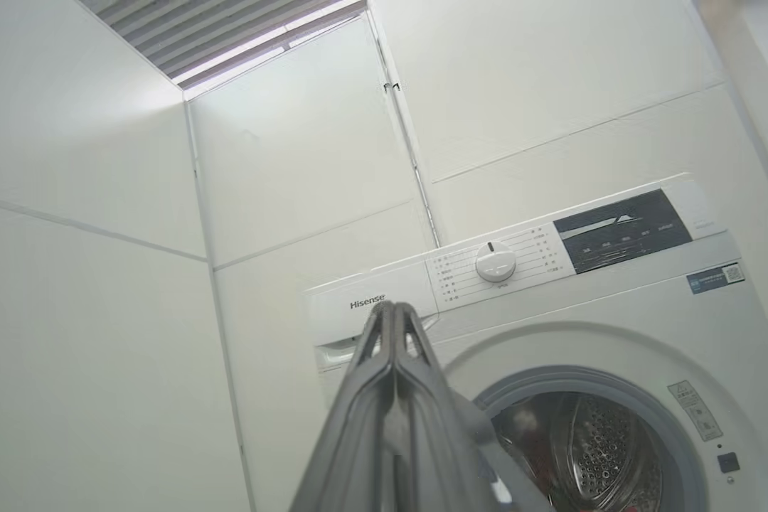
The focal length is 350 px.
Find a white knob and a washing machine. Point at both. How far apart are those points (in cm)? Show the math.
White knob: at (496, 258), depth ~ 41.3 cm
Washing machine: at (594, 318), depth ~ 38.8 cm
Difference in the image plane ~ 12.2 cm
Depth difference = 41.3 - 38.8 = 2.5 cm
Straight-line distance = sqrt(difference in the image plane**2 + depth difference**2) = sqrt(12.2**2 + 2.5**2) = 12.5 cm
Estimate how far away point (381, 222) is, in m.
1.02
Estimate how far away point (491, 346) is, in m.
0.41
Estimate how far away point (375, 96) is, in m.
1.05
